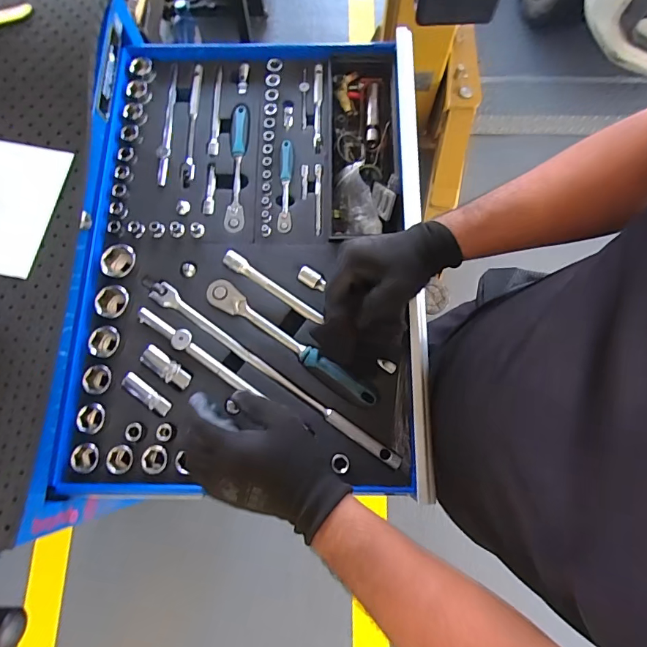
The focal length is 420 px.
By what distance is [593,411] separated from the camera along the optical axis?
8.71 inches

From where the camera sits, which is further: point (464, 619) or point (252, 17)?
point (252, 17)

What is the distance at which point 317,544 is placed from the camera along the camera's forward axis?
13.92 inches

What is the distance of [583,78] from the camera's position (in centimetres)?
171.8

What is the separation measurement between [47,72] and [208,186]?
0.215 metres

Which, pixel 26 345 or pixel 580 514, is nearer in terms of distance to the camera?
pixel 580 514

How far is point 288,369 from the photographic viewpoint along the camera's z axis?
1.615 ft

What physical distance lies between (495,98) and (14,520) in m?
1.935

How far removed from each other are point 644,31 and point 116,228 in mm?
1695

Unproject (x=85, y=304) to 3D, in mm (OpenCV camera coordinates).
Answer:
(-294, -23, 515)

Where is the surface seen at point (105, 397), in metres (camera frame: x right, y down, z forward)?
(-0.254, 0.086, 0.487)

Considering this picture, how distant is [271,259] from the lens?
1.723 ft

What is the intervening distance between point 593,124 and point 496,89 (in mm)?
443

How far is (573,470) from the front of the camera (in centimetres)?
22.7

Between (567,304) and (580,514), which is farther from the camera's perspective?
(567,304)

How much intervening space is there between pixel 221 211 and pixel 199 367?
20.6 cm

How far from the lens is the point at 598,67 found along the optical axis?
1703 mm

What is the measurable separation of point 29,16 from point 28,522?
58.5 centimetres

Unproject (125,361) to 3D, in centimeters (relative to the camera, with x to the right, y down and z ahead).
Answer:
(-23.8, 4.6, 50.0)

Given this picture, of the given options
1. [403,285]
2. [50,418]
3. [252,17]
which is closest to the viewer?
[403,285]

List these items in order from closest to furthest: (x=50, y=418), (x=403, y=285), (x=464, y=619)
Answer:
(x=464, y=619) < (x=403, y=285) < (x=50, y=418)

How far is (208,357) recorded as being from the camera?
498 mm

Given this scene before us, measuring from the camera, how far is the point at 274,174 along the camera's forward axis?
0.553 m
